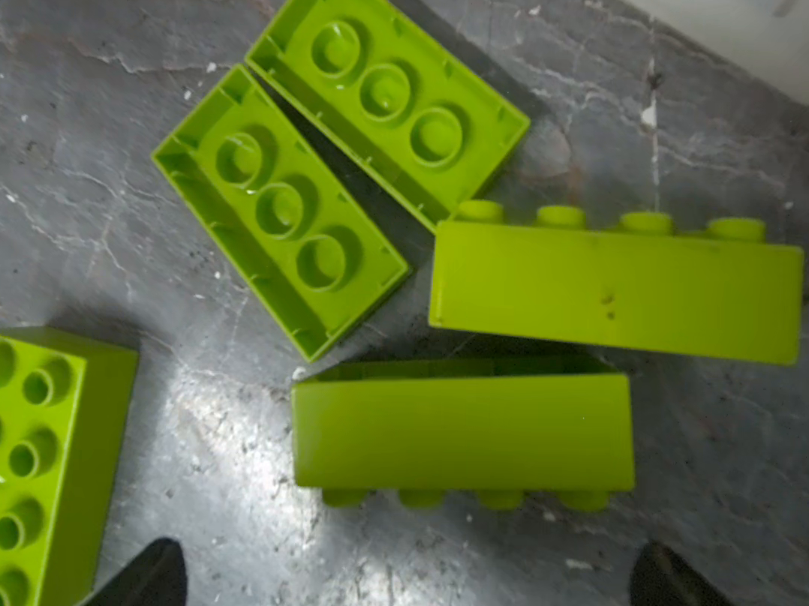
- If the lone studs-up brick at <30, 481> slid steadily rightward across the picture while the green bricks at <463, 430> stayed put, would their side-to-side gap shrink at first?
= yes
- Of the two ends of the x-interval covering the lone studs-up brick at <30, 481> and the green bricks at <463, 430>, which, right or left, is set by the green bricks at <463, 430>?
= right
